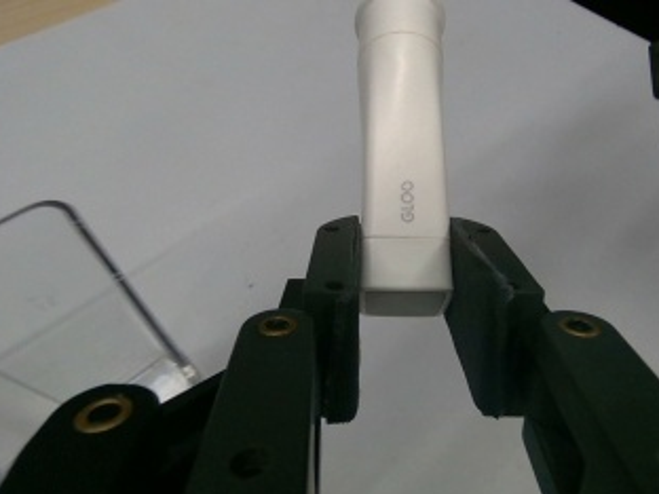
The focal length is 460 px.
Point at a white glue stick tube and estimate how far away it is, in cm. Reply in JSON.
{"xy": [406, 260], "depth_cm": 9.1}
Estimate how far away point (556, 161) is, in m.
0.271
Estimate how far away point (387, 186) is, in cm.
9.7
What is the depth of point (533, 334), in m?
0.072
